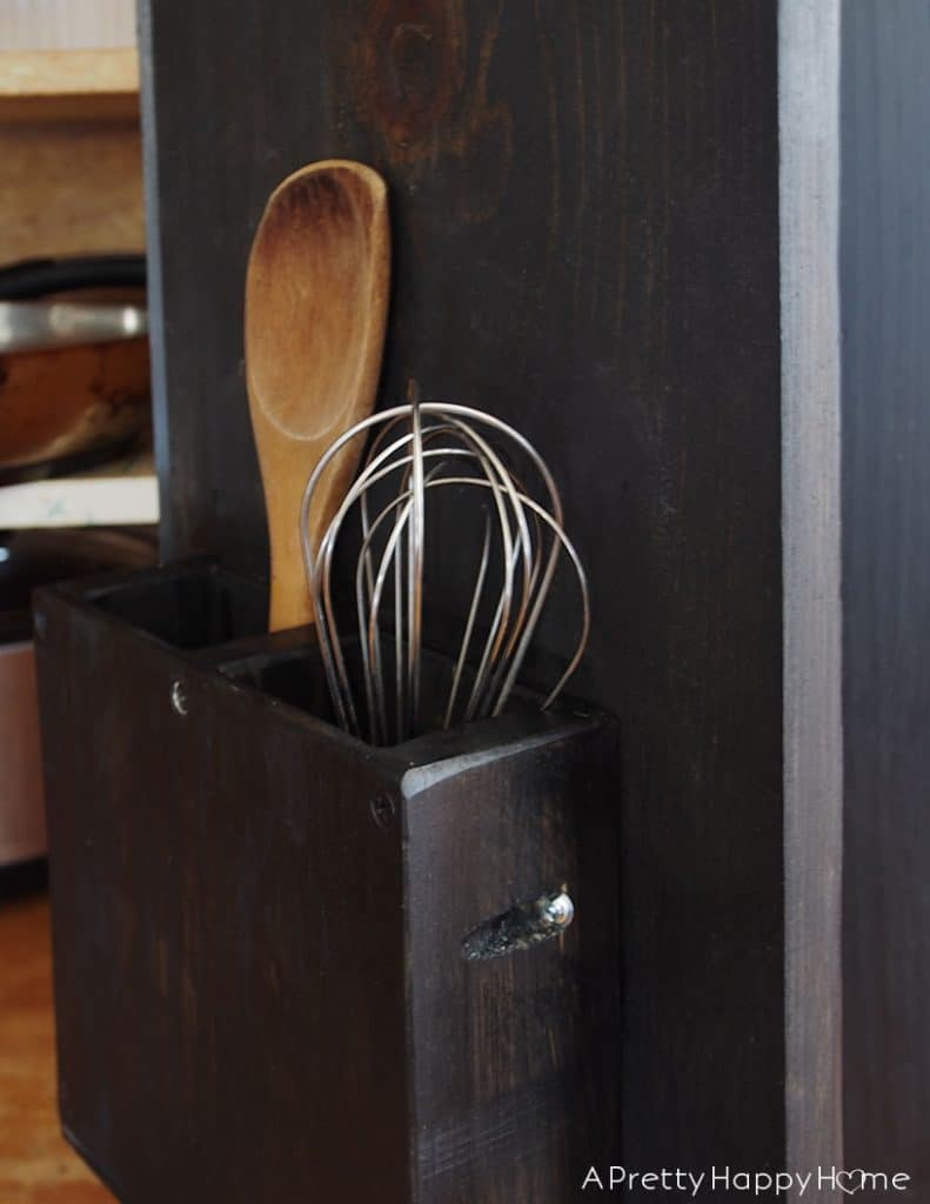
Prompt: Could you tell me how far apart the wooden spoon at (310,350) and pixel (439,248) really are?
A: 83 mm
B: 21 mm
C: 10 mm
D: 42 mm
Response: A: 83 mm

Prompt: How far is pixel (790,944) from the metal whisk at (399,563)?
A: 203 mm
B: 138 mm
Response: A: 203 mm

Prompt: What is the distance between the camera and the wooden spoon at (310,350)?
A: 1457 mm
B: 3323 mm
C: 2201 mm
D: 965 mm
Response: D: 965 mm

